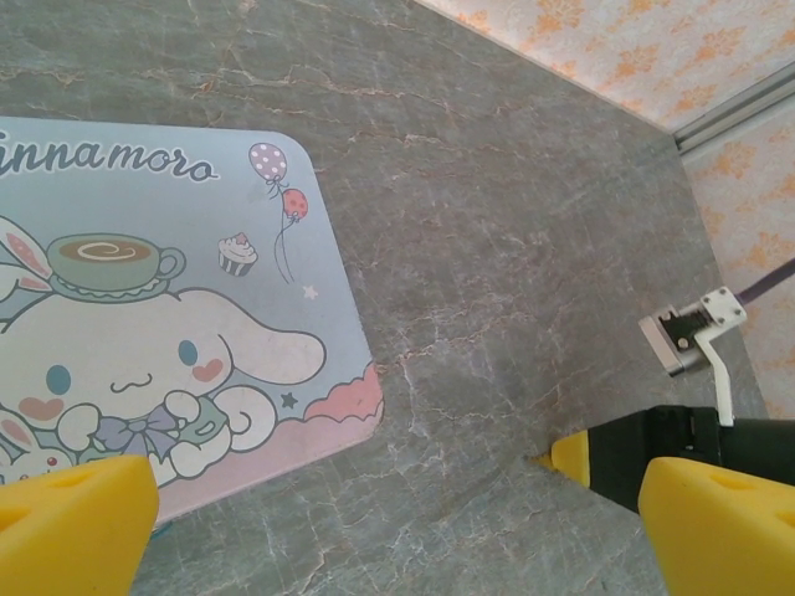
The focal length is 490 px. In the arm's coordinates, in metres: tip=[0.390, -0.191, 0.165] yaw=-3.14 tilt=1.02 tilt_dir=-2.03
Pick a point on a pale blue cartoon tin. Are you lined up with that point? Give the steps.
Pale blue cartoon tin: at (163, 312)
Where the gripper would land if it went straight down: (255, 493)
Error right in the picture ≈ -0.036 m
Error up in the picture ≈ 0.052 m
Picture right, in the arm's axes = (cos(yaw), sin(yaw)) = (cos(-3.14), sin(-3.14)) = (-1.000, -0.002)
Picture up, in the arm's axes = (-sin(yaw), cos(yaw)) = (0.002, -1.000)
Move = error right × picture right + error up × picture up = -0.036 × (-1.000, -0.002) + 0.052 × (0.002, -1.000) = (0.036, -0.052) m
New position = tip + move = (0.390, -0.191) + (0.036, -0.052) = (0.426, -0.243) m
Distance to move = √(0.036² + (-0.052)²) = 0.063 m
Lined up (within 0.02 m)? 0.063 ≥ 0.02, so no
